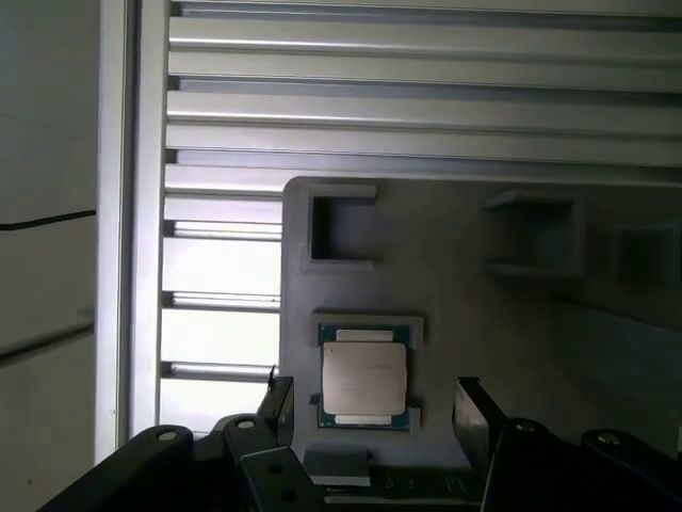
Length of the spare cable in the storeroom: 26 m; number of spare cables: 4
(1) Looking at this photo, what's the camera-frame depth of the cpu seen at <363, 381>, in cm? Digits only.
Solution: 21.2
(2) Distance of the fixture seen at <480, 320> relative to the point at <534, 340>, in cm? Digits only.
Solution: 3.2
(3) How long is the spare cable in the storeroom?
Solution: It is 26 m long.
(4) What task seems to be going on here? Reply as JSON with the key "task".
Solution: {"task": "picking up or placing a computer processor in a grey fixture"}
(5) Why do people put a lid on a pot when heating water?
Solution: A lid keeps the heat in, so the water boils sooner.
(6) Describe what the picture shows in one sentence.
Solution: A two-fingered black gripper is held over a grey fixture with a computer chip in one of its slots, on a ridged metal surface.
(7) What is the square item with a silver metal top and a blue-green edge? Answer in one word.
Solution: CPU
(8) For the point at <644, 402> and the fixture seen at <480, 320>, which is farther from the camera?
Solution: fixture seen at <480, 320>
